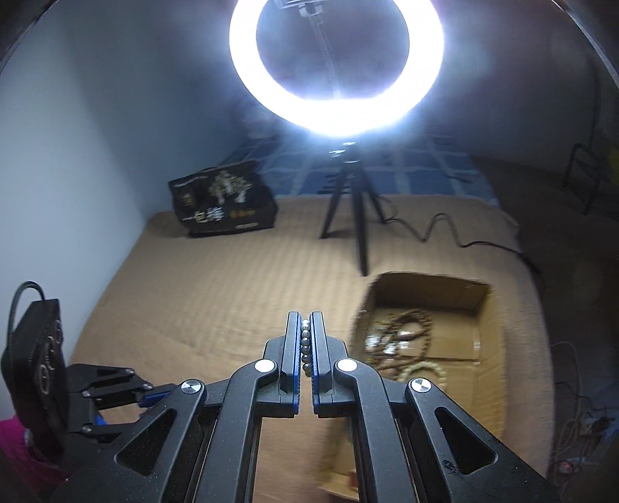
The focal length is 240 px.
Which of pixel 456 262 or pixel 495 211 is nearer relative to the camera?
pixel 456 262

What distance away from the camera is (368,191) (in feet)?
1.253

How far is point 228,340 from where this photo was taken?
341mm

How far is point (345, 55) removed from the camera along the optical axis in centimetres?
19.8

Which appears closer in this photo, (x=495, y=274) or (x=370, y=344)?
(x=370, y=344)

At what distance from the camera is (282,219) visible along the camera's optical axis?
52.7 cm

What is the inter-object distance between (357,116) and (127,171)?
0.690m

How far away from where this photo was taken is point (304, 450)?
0.211 meters

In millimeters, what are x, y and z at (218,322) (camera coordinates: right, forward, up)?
(-144, 369, -108)

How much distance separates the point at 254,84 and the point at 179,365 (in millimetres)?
438

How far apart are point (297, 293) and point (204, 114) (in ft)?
3.036

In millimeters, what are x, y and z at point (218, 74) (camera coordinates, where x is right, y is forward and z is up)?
(-417, 844, 882)

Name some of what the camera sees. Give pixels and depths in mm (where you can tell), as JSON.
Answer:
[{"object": "ring light", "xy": [336, 66]}, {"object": "tripod", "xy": [358, 209], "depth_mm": 344}]

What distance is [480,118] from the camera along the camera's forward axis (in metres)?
1.044

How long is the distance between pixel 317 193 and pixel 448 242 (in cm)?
34.8

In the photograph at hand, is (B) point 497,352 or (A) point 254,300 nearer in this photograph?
(B) point 497,352

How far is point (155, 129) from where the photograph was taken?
622 mm

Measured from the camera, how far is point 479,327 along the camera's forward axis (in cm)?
24.9
